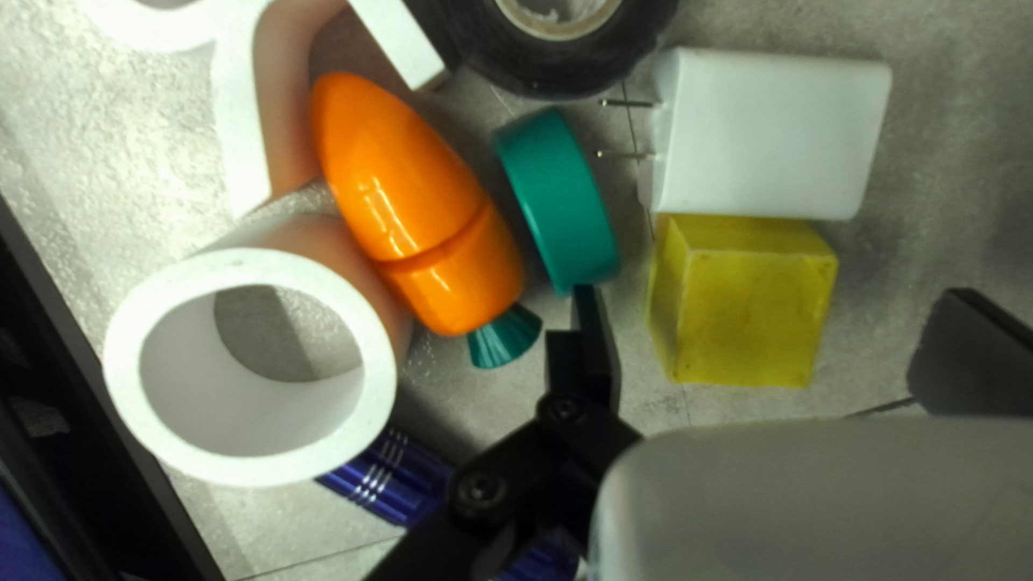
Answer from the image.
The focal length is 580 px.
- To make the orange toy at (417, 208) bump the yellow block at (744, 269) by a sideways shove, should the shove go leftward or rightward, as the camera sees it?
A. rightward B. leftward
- A. rightward
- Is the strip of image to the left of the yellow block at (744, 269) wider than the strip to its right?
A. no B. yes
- B. yes
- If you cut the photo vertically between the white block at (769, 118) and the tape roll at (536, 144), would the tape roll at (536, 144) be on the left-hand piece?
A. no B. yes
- B. yes
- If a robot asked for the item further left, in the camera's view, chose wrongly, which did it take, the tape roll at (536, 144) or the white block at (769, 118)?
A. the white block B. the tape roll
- A. the white block
